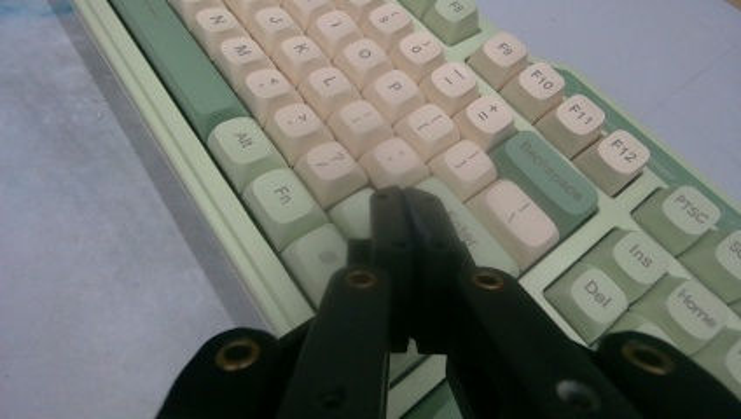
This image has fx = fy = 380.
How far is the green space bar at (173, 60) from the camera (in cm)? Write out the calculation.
Physical size ≈ 1.7 cm
Endpoints: (156, 72), (196, 45)
Apparent size = √((196 - 156)² + (72 - 45)²) = 48 px
Distance = focal length · physical size / apparent size = 380 · 1.7 / 48 = 13.5 cm
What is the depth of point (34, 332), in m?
0.110
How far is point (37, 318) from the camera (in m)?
0.112
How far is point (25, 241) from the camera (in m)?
0.122
